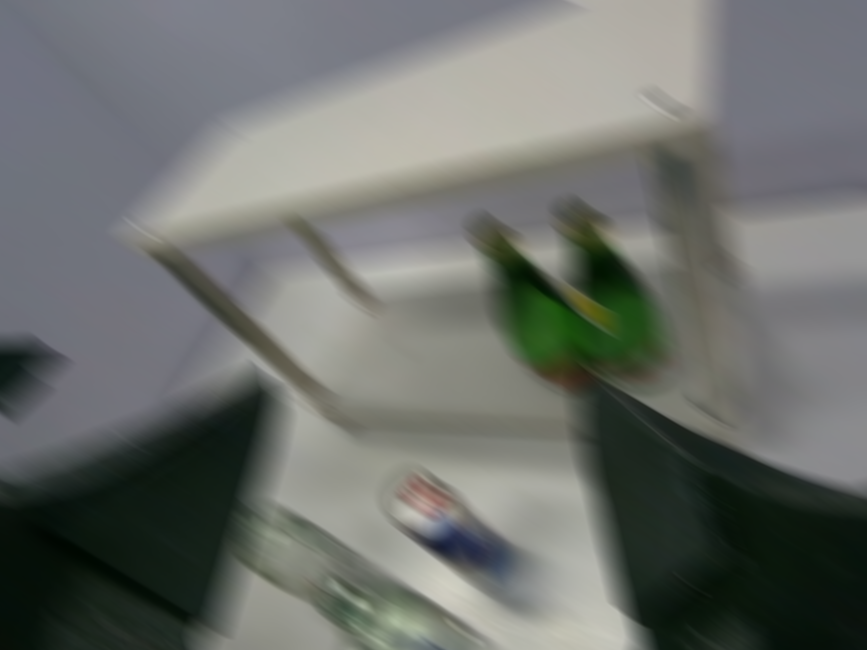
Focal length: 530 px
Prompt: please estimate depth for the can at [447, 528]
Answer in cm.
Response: approx. 41.9 centimeters

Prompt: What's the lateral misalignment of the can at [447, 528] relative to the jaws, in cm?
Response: 0.7 centimeters to the right

